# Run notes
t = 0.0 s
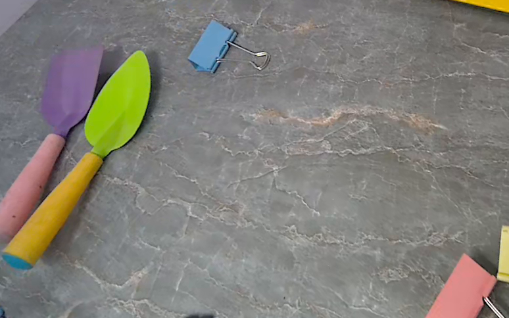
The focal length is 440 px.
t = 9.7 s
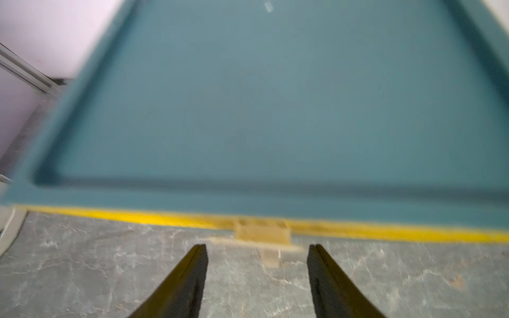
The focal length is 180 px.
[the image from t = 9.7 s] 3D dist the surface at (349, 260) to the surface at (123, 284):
0.308 m
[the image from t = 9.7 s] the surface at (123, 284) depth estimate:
0.248 m
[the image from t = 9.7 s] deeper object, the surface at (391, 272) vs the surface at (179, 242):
the surface at (179, 242)
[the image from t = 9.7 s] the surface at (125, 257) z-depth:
0.262 m
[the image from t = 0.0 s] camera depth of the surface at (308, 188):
0.371 m
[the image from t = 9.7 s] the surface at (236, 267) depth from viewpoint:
0.241 m
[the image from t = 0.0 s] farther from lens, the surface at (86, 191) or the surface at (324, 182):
the surface at (86, 191)
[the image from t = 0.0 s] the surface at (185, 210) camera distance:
0.416 m
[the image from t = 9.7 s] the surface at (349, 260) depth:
0.230 m
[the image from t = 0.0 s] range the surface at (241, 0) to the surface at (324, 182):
0.248 m
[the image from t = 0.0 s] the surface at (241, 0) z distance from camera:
0.509 m
